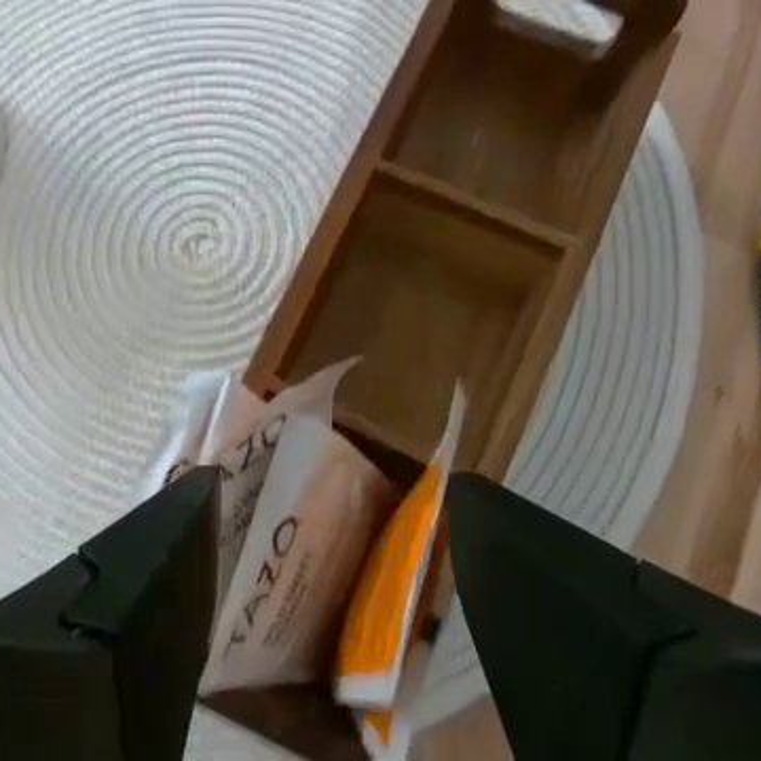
Query: How do I reposition the tool tip sideways and up or down so it's aimed at the brown wooden tray at (493, 233)?
Result: right by 2.1 inches; up by 1.1 inches
Query: Along the gripper's forward direction, how far do the fingertips have left to the brown wooden tray at (493, 233)?
Result: 4.7 inches
